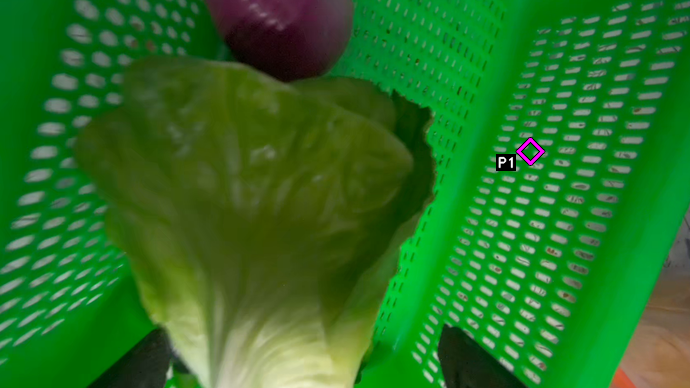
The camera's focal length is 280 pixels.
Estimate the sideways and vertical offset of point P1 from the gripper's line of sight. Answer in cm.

14.8 centimeters to the right and 2.5 centimeters up

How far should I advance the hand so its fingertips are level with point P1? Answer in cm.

10.6 centimeters

